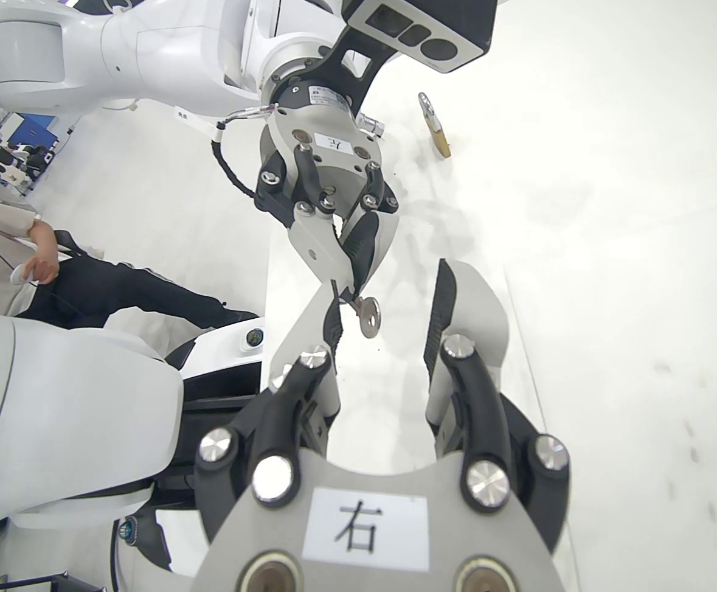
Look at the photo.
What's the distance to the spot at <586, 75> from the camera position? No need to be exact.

~10 in

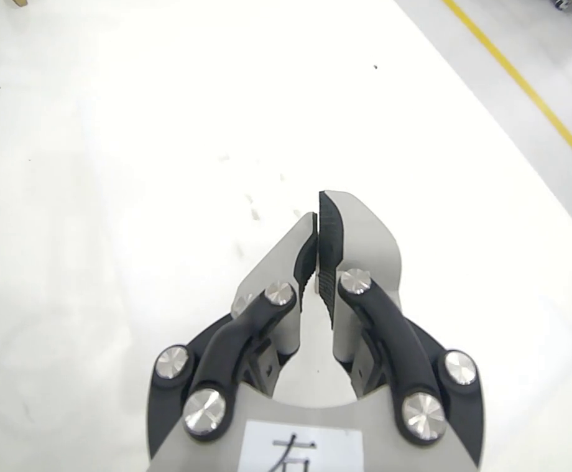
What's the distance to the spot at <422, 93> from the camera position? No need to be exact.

~10 in

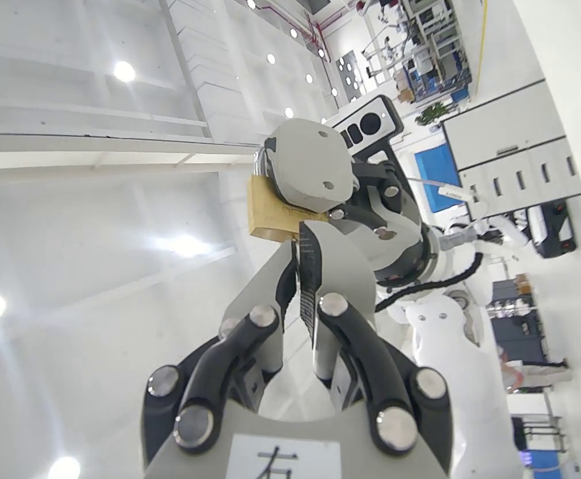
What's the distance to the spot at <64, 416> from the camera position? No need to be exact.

~76 in

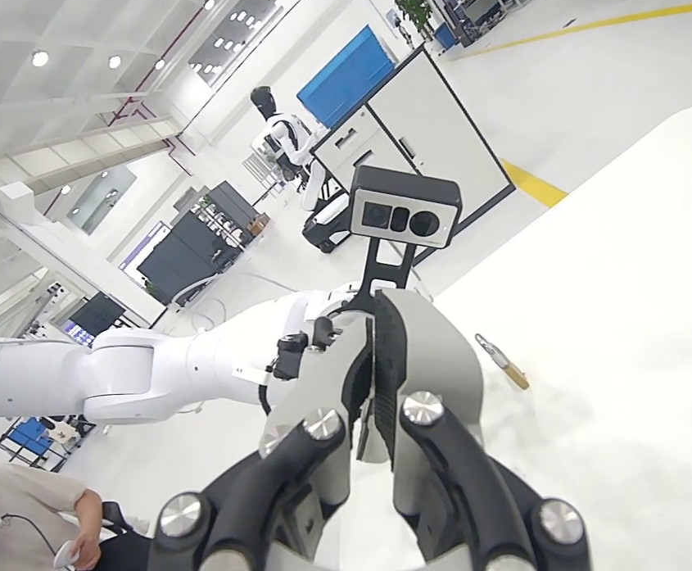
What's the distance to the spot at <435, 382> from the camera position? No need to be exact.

~4 in

